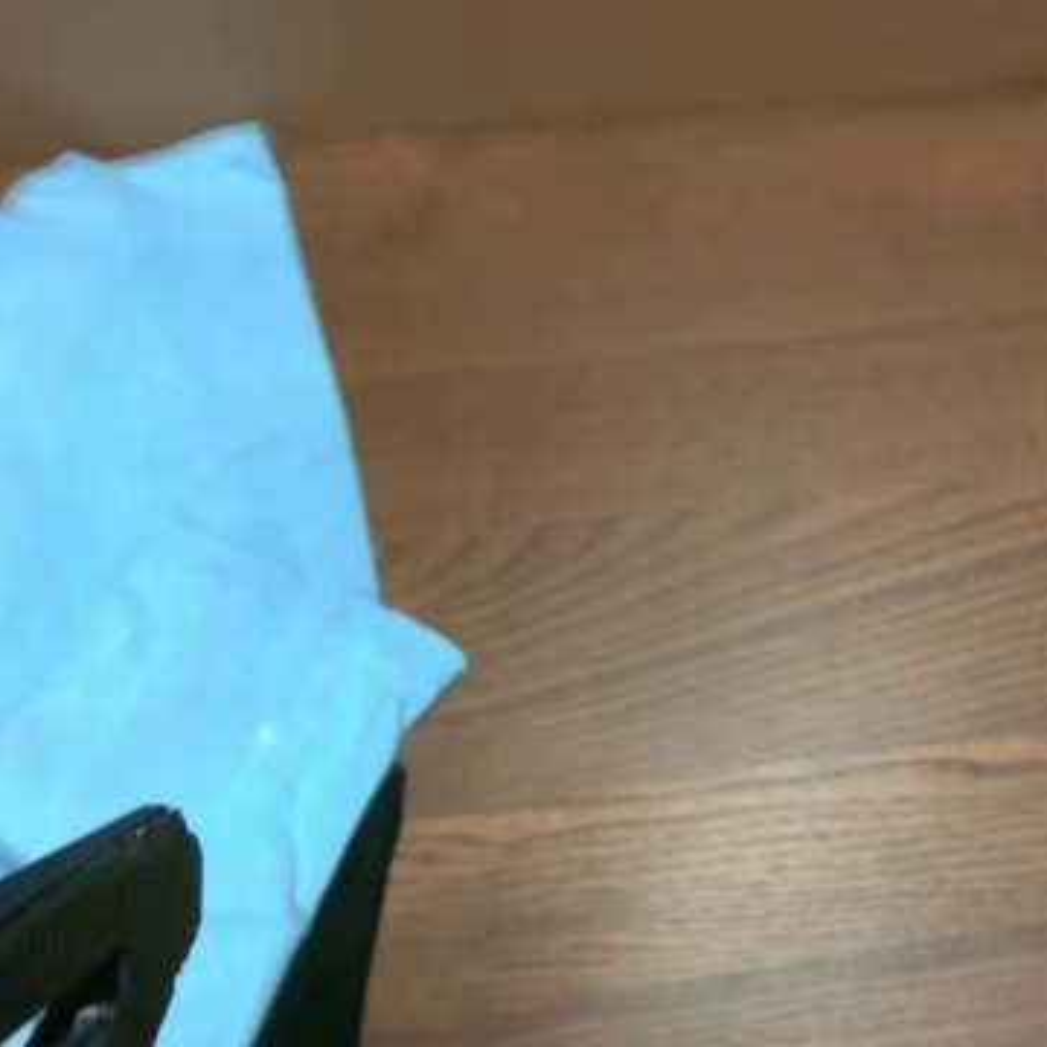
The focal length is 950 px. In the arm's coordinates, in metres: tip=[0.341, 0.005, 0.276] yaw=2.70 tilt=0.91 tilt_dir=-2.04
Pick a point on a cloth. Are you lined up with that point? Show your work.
Cloth: at (56, 635)
Where the gripper would land if it went straight down: (615, 949)
Error right in the picture ≈ -0.232 m
Error up in the picture ≈ 0.112 m
Picture right, in the arm's axes = (cos(yaw), sin(yaw)) = (cos(2.70), sin(2.70)) = (-0.904, 0.427)
Picture up, in the arm's axes = (-sin(yaw), cos(yaw)) = (-0.427, -0.904)
Move = error right * picture right + error up * picture up = -0.232 * (-0.904, 0.427) + 0.112 * (-0.427, -0.904) = (0.162, -0.200) m
Target = tip + move = (0.341, 0.005) + (0.162, -0.200) = (0.503, -0.195) m
Length of the move = sqrt(0.162^2 + (-0.200)^2) = 0.257 m
Lined up (within 0.02 m)? 0.257 >= 0.02, so no
